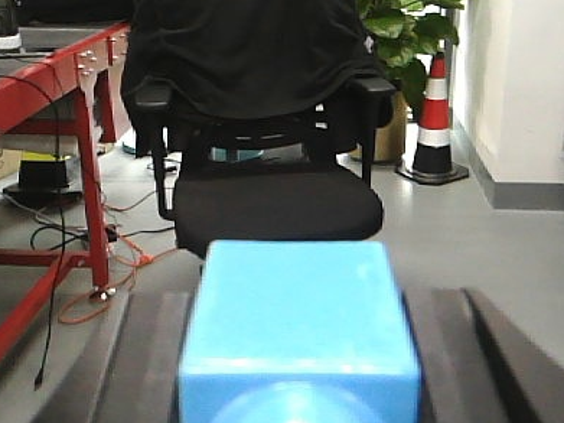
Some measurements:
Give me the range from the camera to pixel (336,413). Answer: Close to 8.3 centimetres.
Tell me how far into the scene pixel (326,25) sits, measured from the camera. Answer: Its depth is about 178.7 centimetres.
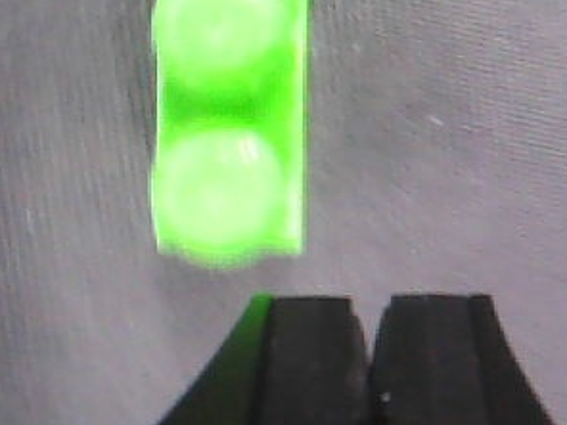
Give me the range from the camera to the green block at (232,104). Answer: Close to 20.0 centimetres.
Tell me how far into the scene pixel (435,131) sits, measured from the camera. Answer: Its depth is about 22.7 centimetres.
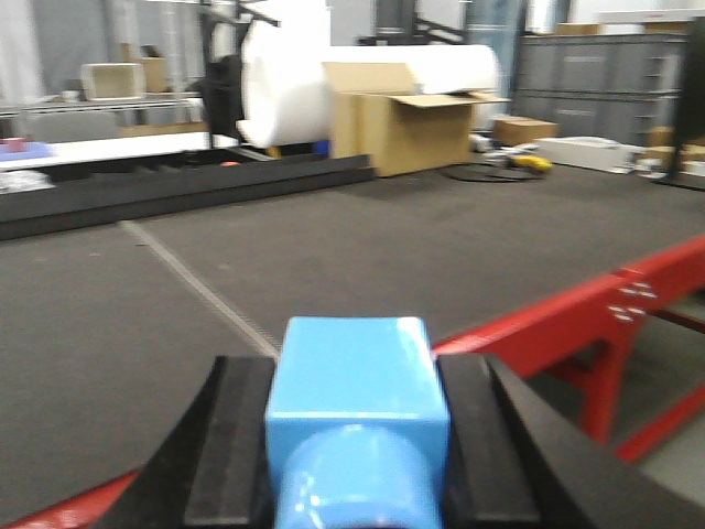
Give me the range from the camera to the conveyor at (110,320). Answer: Close to 81.9 centimetres.
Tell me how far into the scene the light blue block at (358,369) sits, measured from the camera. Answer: Its depth is about 10.1 centimetres.
